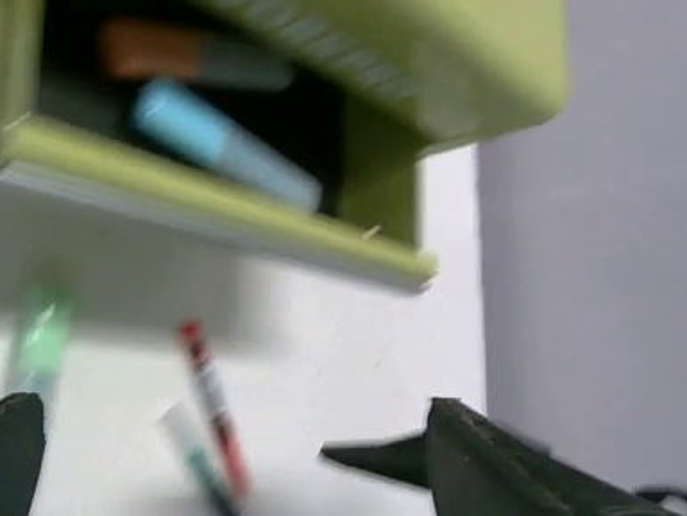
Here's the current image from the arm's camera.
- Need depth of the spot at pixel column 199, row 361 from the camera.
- 41.9cm
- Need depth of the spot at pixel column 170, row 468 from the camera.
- 39.2cm
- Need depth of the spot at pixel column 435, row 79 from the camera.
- 33.3cm
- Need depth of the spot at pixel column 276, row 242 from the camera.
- 29.4cm
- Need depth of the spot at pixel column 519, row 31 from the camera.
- 34.1cm
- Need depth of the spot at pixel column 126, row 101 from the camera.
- 30.5cm
